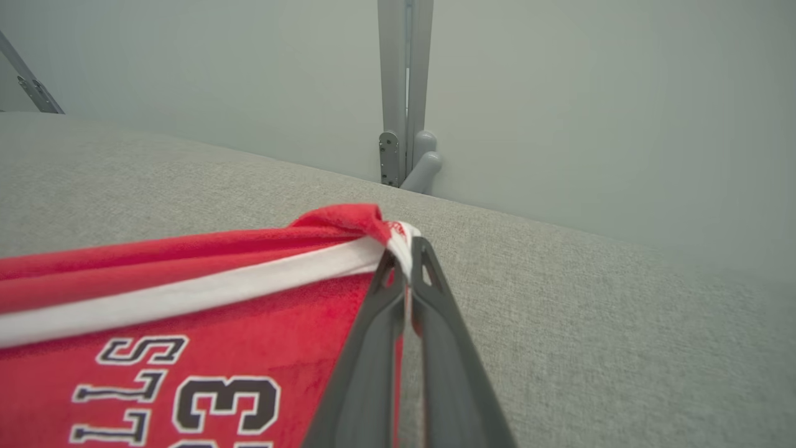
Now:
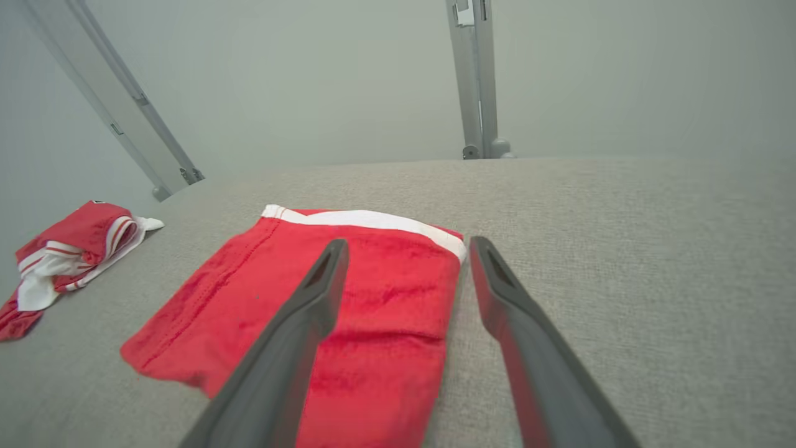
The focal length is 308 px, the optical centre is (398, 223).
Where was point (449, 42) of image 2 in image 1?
out of view
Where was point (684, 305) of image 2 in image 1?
out of view
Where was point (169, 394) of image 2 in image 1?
out of view
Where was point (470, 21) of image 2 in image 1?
out of view
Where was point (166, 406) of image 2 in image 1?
out of view
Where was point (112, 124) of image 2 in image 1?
out of view
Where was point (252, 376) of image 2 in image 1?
on the gripper
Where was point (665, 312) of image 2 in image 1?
out of view
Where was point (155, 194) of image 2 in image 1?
out of view
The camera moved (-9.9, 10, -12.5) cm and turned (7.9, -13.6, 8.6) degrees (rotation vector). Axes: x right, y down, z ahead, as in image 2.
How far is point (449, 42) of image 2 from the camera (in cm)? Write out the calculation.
In image 1: out of view, so can't triangulate
Estimated depth ≈ 56.8 cm
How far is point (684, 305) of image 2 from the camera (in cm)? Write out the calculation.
In image 1: out of view, so can't triangulate
Estimated depth ≈ 17.0 cm
